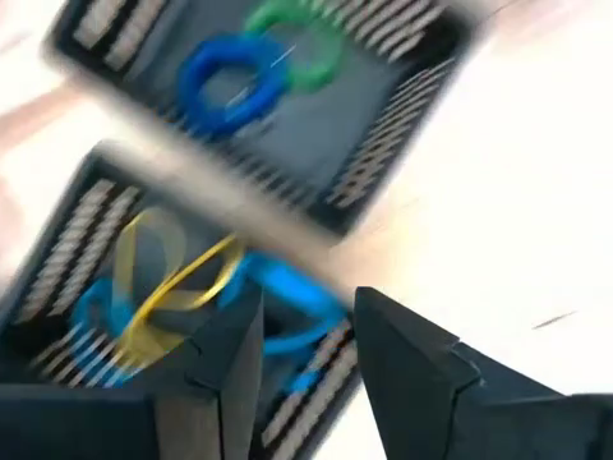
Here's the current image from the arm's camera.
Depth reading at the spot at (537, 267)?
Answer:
24.1 cm
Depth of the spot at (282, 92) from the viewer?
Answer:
22.0 cm
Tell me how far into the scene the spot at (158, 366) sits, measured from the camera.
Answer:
6.2 cm
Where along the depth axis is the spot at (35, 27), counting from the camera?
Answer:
21.7 cm
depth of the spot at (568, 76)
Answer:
23.4 cm
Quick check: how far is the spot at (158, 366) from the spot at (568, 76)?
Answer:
25.9 cm
